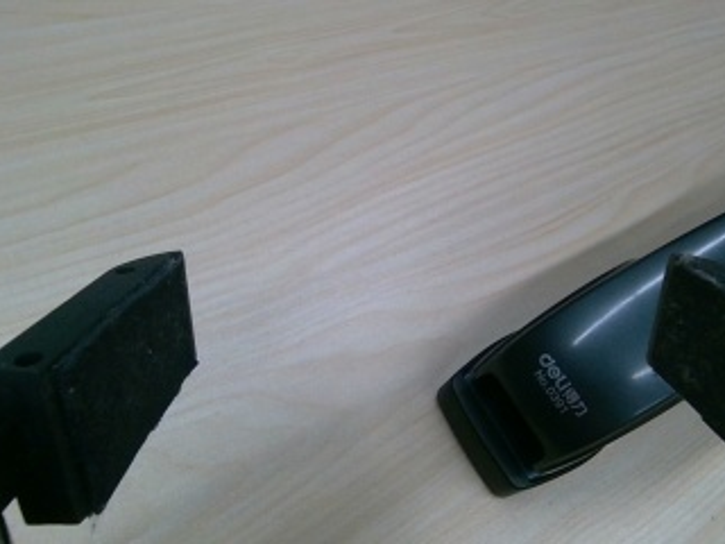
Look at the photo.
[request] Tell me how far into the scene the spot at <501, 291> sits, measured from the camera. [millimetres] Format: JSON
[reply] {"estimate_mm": 221}
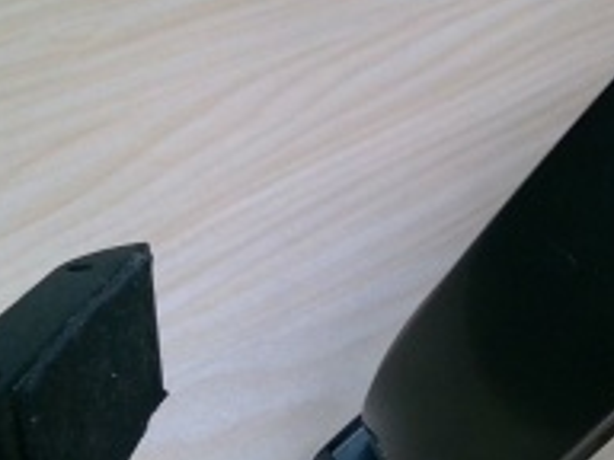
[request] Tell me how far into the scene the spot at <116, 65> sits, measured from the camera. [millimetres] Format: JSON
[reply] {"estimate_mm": 289}
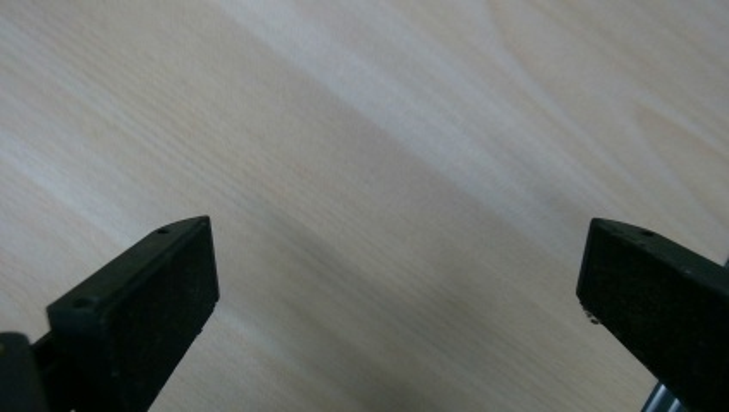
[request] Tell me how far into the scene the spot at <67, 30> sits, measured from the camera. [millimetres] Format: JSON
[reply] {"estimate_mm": 124}
